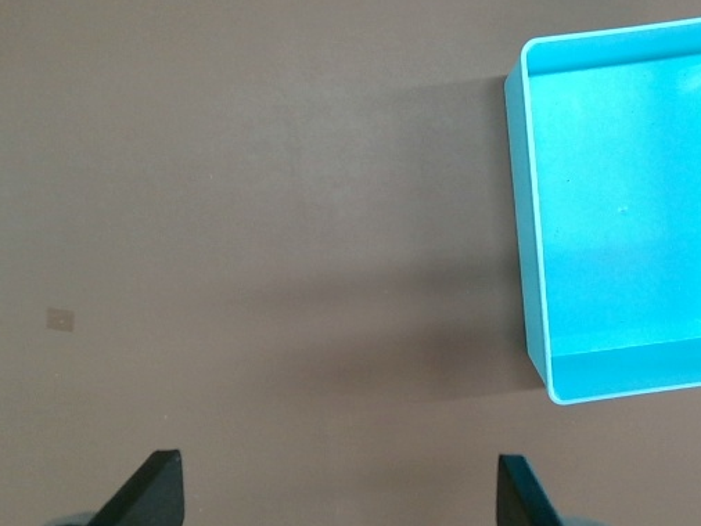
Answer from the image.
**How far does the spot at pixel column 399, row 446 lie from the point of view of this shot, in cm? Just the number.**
58.4

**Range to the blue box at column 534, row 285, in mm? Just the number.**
506

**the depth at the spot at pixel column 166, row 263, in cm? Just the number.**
57.1

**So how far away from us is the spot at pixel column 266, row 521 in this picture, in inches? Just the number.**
23.7

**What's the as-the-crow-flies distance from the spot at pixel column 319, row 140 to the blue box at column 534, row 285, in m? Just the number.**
0.258

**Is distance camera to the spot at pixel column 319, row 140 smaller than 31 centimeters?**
no

